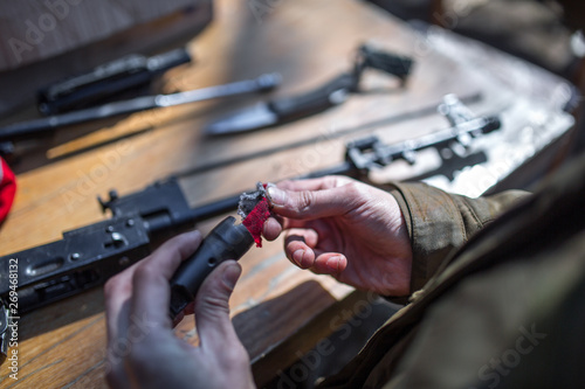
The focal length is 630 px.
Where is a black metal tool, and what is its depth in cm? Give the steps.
Location: (312, 97)
Opposite edges: (205, 132), (411, 60)
Apparent span = √((411 − 205)² + (132 − 60)²) = 218 px
Real span ≈ 25.1 cm
Depth = focal length × real span / apparent span = 630 × 25.1 / 218 = 72.5 cm
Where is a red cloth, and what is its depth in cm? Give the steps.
Location: (257, 220)
Opposite edges: (256, 247), (263, 198)
Apparent span = √((263 − 256)² + (247 − 198)²) = 49 px
Real span ≈ 3.8 cm
Depth = focal length × real span / apparent span = 630 × 3.8 / 49 = 48.9 cm
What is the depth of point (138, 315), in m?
0.39
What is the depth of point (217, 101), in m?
0.73
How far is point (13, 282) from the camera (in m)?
0.47
